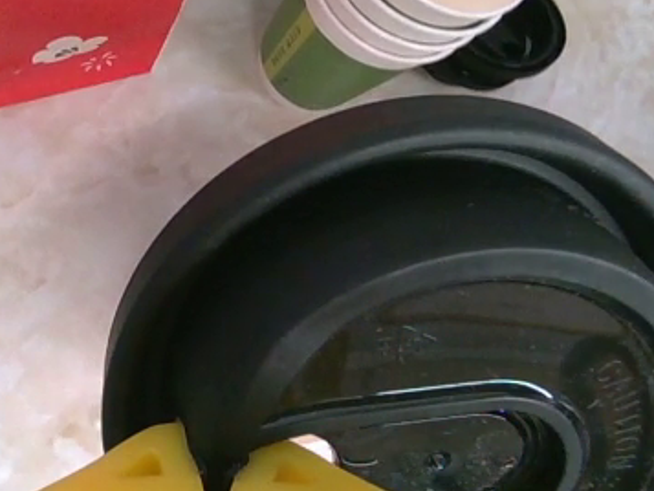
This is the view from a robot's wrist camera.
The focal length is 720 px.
At what distance from the camera does the spot at pixel 354,130 appear, in meters? Leave out the unit.

0.086

Give me the range from the camera to the spot at pixel 587,151. [meters] Leave out the unit.

0.093

What's the 3D distance the spot at pixel 579,242 to the spot at pixel 213,30, in meters? Leave out the unit.

0.373

How far is the spot at pixel 594,213 located from the spot at pixel 587,151, in meters? Leave out the unit.

0.010

Could you estimate how far the spot at pixel 579,242 is from the camera, in meters? Leave out the unit.

0.087

Need the camera-distance difference: the spot at pixel 141,231 minus the spot at pixel 22,28. [meters] Leave out the unit.

0.098

How far away does the spot at pixel 213,30 sit from the point where this was shot, in meters? Leave out the unit.

0.424

Tell me how far into the scene the spot at pixel 594,213 sits, measured from the camera. [meters] Leave out the unit.

0.099

